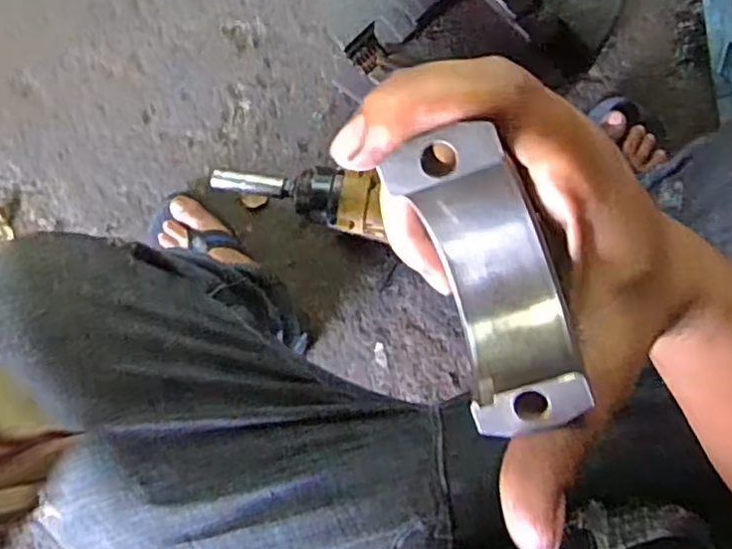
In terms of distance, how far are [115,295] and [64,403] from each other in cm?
6.3

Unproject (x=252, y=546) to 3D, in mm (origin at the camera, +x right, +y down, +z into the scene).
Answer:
(-65, 157, 424)

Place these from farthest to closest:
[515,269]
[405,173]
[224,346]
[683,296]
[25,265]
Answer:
[224,346] > [25,265] > [683,296] > [515,269] > [405,173]

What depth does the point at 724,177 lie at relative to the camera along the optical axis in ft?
1.128

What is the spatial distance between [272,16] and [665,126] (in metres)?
0.526

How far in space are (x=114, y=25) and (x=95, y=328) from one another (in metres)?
0.662

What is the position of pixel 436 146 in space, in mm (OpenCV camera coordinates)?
(17, -31, 159)

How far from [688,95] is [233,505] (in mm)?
698

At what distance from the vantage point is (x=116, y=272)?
0.423 meters

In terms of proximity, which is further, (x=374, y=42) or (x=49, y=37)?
(x=49, y=37)

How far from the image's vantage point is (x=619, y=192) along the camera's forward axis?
0.189 meters

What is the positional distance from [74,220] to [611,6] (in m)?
0.725

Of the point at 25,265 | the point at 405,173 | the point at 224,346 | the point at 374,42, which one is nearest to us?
the point at 405,173

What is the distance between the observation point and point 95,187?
927mm

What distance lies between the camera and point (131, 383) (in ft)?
1.336

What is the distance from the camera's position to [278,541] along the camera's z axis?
1.382 feet

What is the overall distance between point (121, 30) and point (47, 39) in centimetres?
11.3

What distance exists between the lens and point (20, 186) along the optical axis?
947 mm

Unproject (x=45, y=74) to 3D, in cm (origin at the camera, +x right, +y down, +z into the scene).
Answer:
(-44.2, -28.0, 94.1)

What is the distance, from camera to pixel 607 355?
192mm

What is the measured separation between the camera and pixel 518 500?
167mm

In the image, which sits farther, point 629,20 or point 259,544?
point 629,20

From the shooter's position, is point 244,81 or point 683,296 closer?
point 683,296
